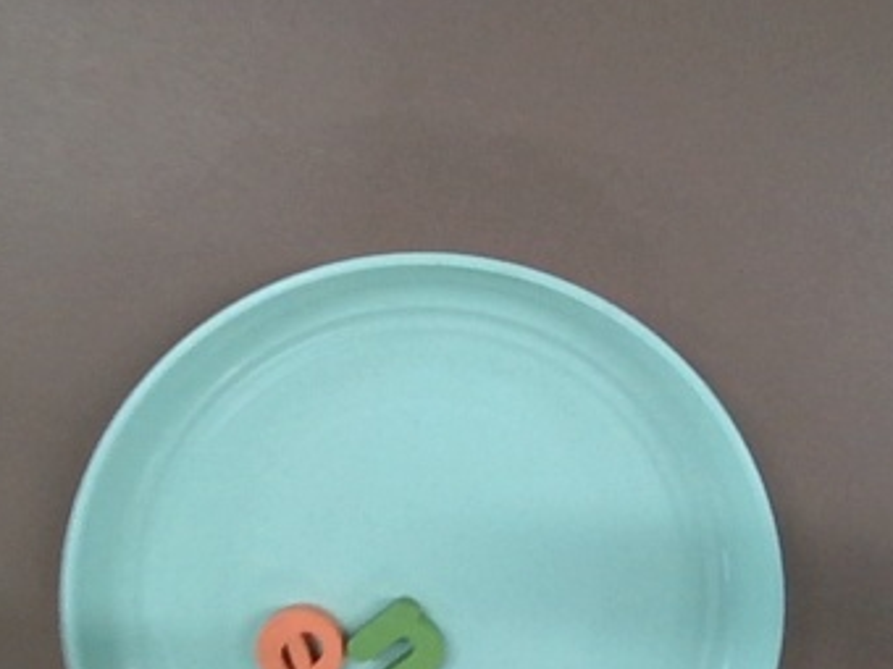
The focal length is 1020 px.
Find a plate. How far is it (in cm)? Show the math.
Location: (397, 457)
Edges: (61, 602), (784, 602)
Apparent size = 784 - 61 = 723 px
Physical size ~ 19.9 cm
Depth = focal length * physical size / apparent size = 1020 * 19.9 / 723 = 28.1 cm
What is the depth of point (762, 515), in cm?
27.6
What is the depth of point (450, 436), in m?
0.289
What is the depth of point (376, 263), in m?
0.261
